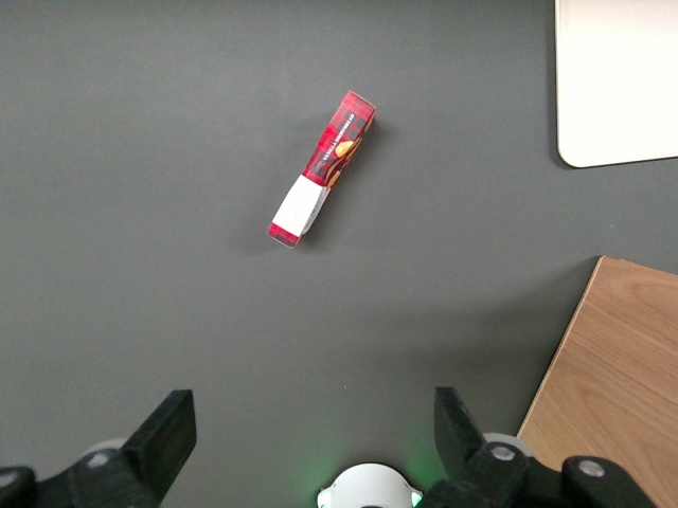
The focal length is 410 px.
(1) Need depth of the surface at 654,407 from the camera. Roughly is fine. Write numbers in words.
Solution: Forty-five centimetres
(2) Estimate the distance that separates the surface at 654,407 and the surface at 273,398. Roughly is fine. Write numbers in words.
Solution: Fifty-three centimetres
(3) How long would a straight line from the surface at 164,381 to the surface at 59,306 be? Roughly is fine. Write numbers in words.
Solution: Twenty-one centimetres
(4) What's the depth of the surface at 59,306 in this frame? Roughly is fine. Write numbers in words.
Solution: Sixty-eight centimetres
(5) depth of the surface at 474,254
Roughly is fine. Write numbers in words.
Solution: Sixty-four centimetres
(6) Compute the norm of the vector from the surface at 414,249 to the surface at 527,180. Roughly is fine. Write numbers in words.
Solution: Twenty centimetres
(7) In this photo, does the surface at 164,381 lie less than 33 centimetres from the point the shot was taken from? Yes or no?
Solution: No
